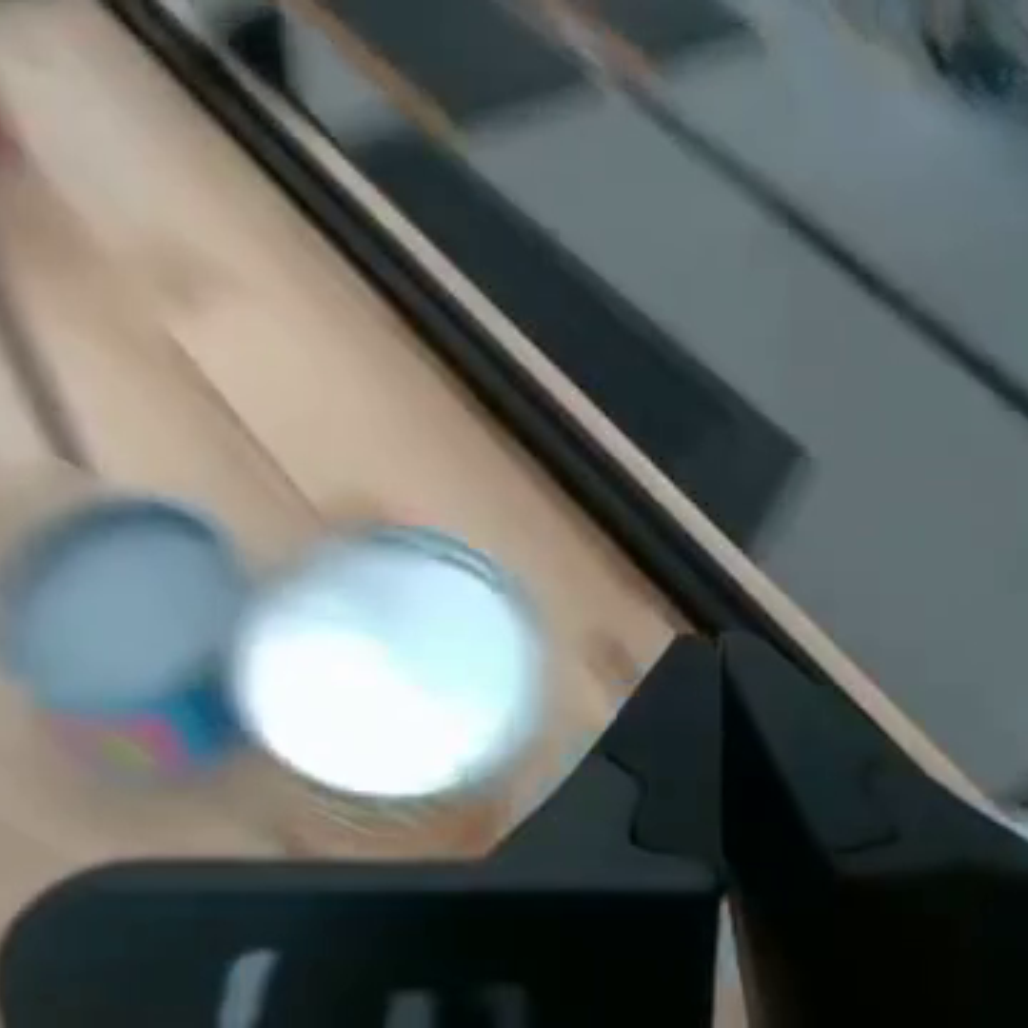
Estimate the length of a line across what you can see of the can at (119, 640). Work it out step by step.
Physical span ≈ 8.1 cm
Edges: (111, 774), (128, 498)
Span in the image = sqrt((128 - 111)^2 + (774 - 498)^2) = 277 px
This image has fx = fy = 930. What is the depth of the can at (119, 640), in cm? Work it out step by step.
Distance from the camera = focal length * physical span / span in the image = 930 * 8.1 / 277 = 27.2 cm
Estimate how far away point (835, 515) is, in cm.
134.7
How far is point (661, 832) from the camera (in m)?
0.061
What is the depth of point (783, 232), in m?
1.729
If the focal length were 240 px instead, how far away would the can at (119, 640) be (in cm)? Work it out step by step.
Distance from the camera = focal length * physical span / span in the image = 240 * 8.1 / 277 = 7.0 cm
